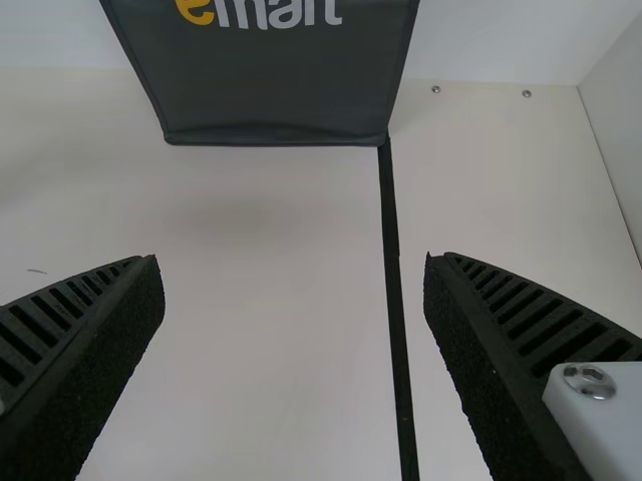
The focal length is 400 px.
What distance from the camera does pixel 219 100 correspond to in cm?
45.5

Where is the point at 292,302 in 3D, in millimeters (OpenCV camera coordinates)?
(-33, 69, 440)

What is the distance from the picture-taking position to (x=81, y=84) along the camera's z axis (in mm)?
562

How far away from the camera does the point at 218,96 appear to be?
0.448 meters

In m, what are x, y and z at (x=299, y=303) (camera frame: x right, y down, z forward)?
(-0.025, 0.070, 0.440)

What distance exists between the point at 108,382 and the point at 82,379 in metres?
0.011

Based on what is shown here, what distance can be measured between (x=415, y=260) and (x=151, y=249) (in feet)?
1.021

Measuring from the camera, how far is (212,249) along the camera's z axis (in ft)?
1.520

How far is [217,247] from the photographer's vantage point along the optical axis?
0.465 m

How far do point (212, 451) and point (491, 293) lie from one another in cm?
36.8

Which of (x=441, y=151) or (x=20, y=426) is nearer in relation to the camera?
(x=20, y=426)

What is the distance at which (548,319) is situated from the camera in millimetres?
81

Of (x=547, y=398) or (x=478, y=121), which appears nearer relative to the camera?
(x=547, y=398)

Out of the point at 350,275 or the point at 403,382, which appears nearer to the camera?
the point at 403,382

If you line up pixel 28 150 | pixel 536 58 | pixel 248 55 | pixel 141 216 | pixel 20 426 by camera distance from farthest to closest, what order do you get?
pixel 536 58
pixel 28 150
pixel 141 216
pixel 248 55
pixel 20 426

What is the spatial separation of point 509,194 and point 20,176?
62.9 cm

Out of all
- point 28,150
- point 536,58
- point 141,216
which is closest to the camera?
point 141,216

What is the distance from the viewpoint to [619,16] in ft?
1.657

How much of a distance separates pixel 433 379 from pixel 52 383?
0.401 m

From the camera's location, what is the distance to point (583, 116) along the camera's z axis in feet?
1.907

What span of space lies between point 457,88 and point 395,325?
0.380 meters

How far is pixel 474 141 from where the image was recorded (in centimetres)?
55.1

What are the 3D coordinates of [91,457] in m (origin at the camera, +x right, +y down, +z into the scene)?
(-0.217, 0.205, 0.367)
